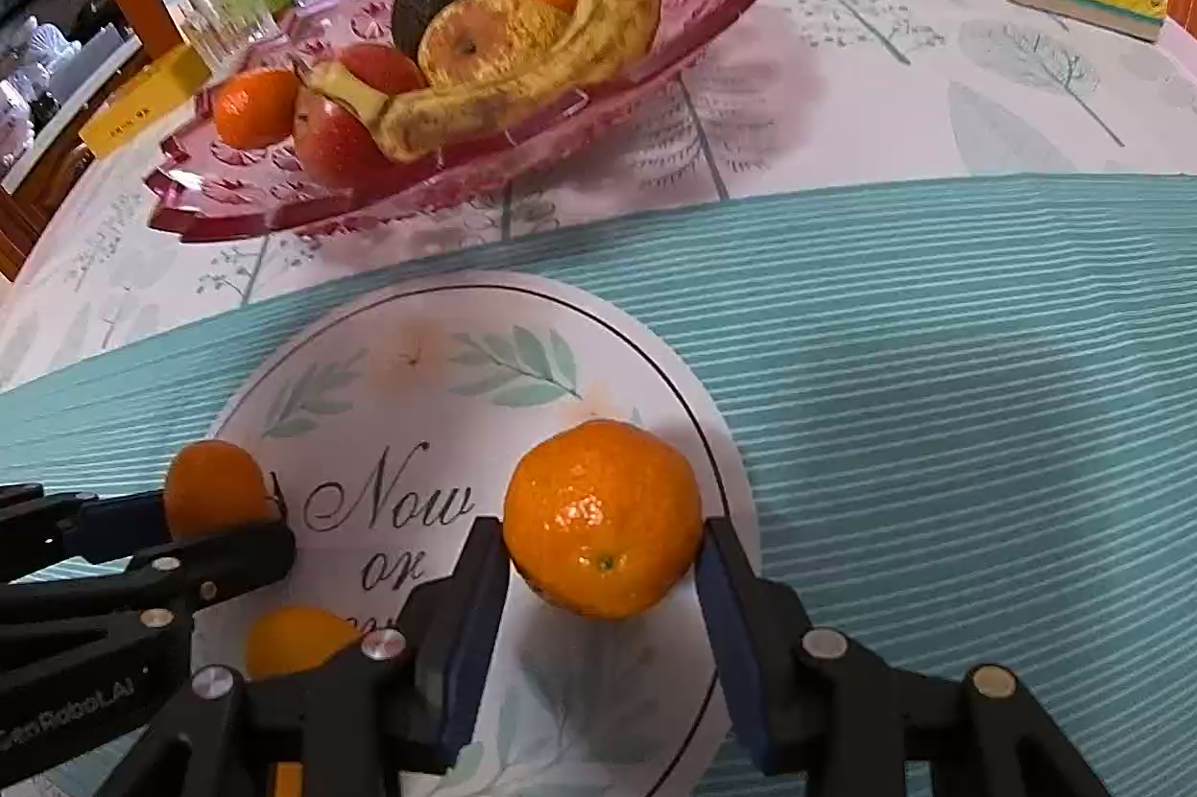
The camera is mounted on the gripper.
Q1. What's the grasp width for the bright orange @ (601, 508)?
A1. 3.9 centimetres or so.

Q2. What is the depth value of the bright orange @ (601, 508)?
A2. The camera is 10.4 centimetres from the bright orange @ (601, 508).

Q3. please estimate depth for the pink dish @ (217, 193)
A3. The pink dish @ (217, 193) sits about 19.0 centimetres away.

